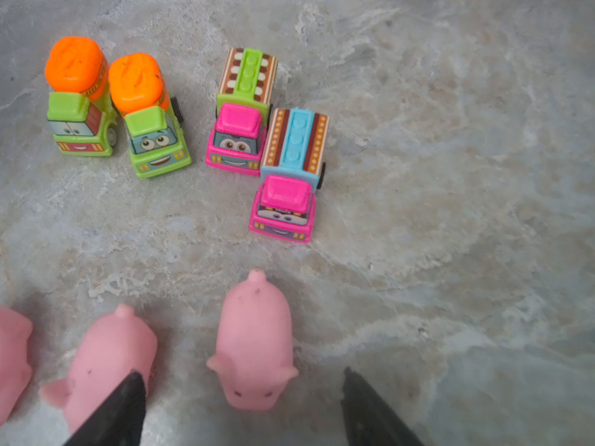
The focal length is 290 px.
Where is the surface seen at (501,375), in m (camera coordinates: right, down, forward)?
(0.082, 0.059, 0.140)

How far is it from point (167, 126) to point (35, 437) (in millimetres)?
141

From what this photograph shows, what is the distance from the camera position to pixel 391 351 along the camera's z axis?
5.38 inches

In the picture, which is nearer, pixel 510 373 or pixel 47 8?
pixel 510 373

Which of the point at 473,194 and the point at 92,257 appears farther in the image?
the point at 473,194

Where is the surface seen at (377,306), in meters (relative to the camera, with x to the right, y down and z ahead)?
(0.034, 0.036, 0.142)

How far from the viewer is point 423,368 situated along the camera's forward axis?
136 millimetres

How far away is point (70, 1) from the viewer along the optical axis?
0.183m

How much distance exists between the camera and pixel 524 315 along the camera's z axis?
149mm

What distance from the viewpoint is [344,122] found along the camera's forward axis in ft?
0.561

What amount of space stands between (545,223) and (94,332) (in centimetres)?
20.8

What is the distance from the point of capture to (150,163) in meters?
0.136

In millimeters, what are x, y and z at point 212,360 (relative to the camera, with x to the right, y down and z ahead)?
(-31, 47, 102)

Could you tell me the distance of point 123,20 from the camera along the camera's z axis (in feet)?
0.595

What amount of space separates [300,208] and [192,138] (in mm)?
81

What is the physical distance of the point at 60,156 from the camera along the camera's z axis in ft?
0.480

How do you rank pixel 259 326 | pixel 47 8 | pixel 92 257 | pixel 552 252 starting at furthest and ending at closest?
pixel 47 8
pixel 552 252
pixel 92 257
pixel 259 326

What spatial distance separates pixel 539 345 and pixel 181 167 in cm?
17.8

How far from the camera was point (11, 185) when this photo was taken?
0.138 m

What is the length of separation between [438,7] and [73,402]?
276mm

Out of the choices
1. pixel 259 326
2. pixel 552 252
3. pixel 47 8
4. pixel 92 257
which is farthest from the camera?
pixel 47 8

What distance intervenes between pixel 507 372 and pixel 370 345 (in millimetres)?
55

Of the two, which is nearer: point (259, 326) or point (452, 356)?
point (259, 326)
